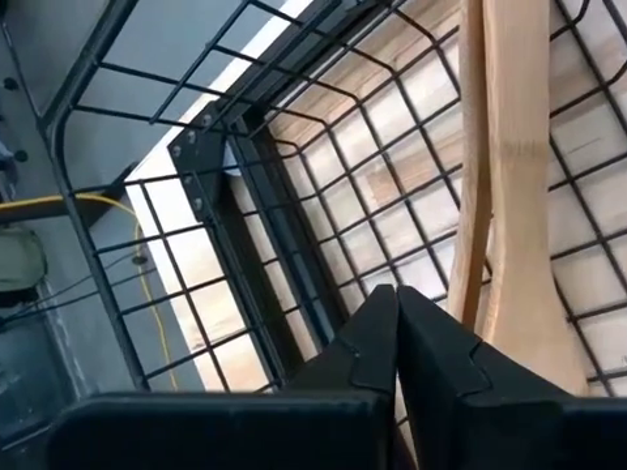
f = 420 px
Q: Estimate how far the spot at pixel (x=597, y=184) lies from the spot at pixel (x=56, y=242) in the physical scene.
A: 302.6 cm.
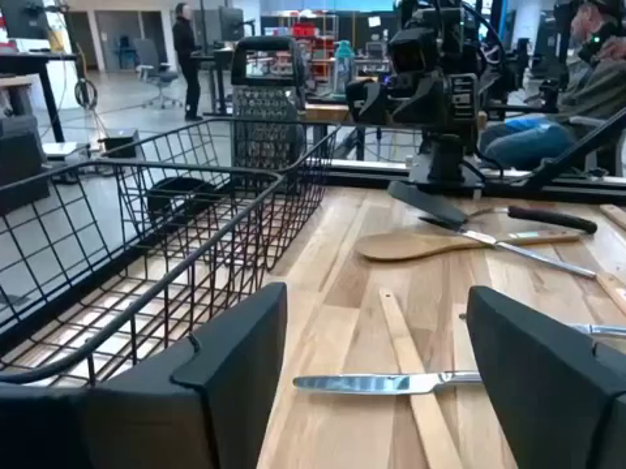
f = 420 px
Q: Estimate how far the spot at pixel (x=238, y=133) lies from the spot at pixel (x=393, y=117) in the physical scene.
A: 29.5 cm.
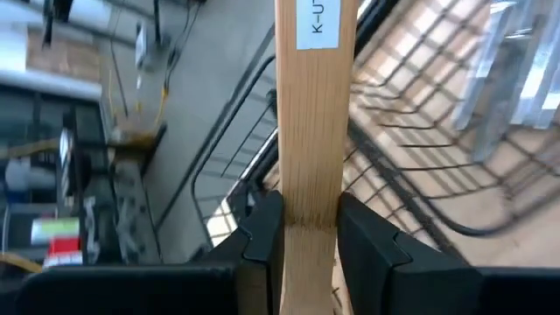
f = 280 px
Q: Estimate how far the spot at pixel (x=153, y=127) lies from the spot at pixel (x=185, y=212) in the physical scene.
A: 122.7 cm.
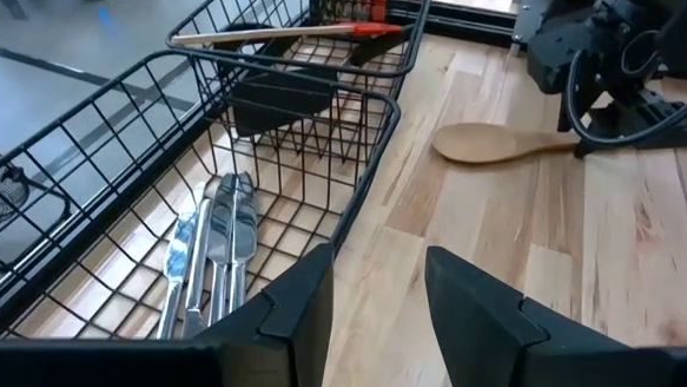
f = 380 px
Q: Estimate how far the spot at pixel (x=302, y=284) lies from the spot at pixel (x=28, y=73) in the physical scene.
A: 292.3 cm.
